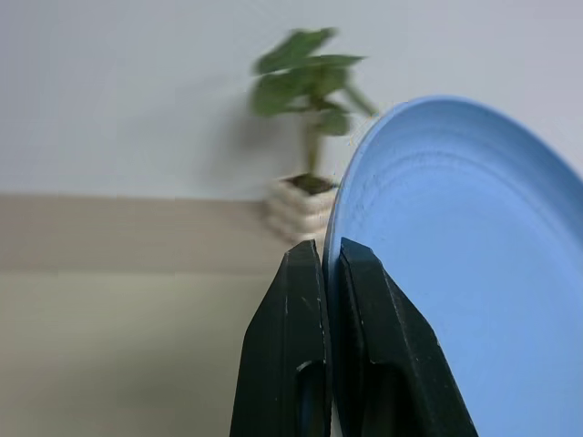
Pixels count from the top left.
I'd like to know which is nearer the camera: the point at column 306, row 307 or the point at column 560, row 330.
=> point at column 306, row 307
Distance of the point at column 529, row 182 from the lens? Use cm. Just the number.
=> 19.3
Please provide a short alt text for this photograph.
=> A black robotic gripper holds a blue plate by its rim, with a potted plant blurred in the background.
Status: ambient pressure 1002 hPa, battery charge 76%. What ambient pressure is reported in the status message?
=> 1002 hPa
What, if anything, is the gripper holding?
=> The rim of a blue plate
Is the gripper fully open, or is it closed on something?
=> Closed on an object
what's the real distance the point at column 319, row 284 to the potted plant at column 310, row 82
Use cm. Just the number.
=> 41.2
